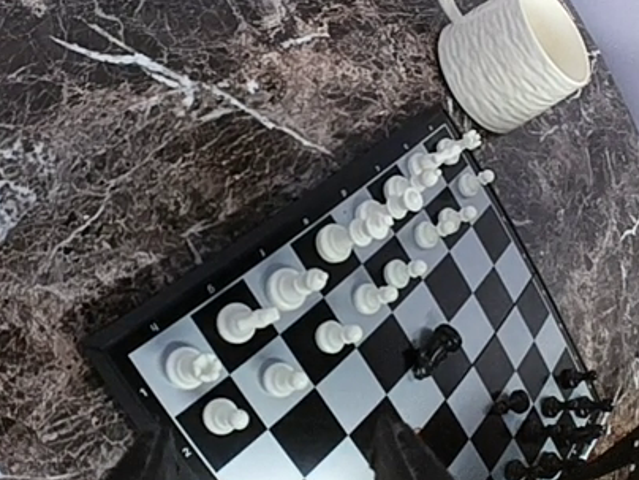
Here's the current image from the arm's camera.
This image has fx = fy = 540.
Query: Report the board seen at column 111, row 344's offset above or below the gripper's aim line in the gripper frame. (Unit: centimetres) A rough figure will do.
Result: 6 cm down
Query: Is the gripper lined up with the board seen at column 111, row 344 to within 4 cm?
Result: Nope
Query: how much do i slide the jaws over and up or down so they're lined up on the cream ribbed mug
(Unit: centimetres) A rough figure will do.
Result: 17 cm to the right, 2 cm up
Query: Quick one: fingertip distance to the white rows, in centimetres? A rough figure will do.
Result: 20 cm
